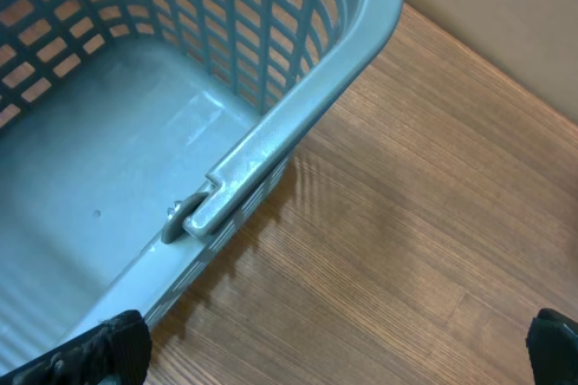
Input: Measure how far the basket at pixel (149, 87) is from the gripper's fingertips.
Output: approx. 39.8 cm
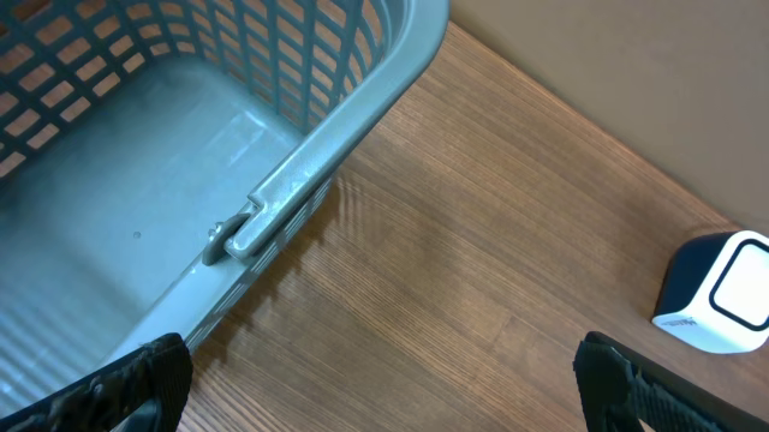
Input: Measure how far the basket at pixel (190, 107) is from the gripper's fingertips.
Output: approx. 39.8 cm
